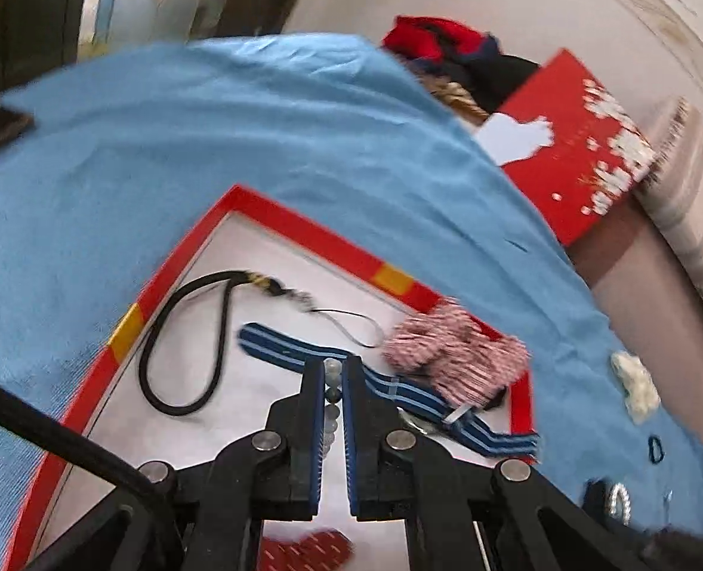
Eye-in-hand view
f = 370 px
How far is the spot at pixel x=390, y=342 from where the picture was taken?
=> 22.2 centimeters
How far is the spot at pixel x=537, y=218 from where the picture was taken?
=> 49.4 centimeters
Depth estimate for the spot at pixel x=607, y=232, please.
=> 51.8 centimeters
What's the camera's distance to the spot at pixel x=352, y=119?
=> 39.5 centimeters
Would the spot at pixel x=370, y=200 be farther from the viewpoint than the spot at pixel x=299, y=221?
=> Yes
